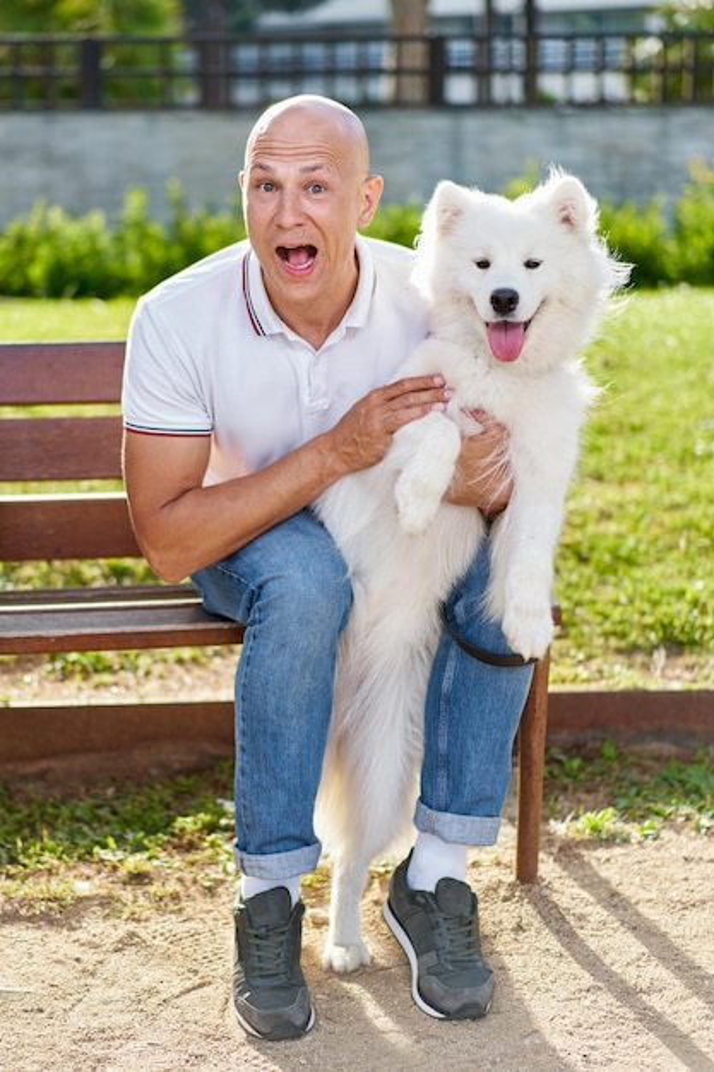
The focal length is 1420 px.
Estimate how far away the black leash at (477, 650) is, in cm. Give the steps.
Edge pixels: (441, 609), (533, 664)
Real size ≈ 21.6 cm
Size in pixels = √((533 - 441)² + (664 - 609)²) = 107 px
Distance from the camera = focal length × real size / size in pixels = 1420 × 21.6 / 107 = 286.7 cm
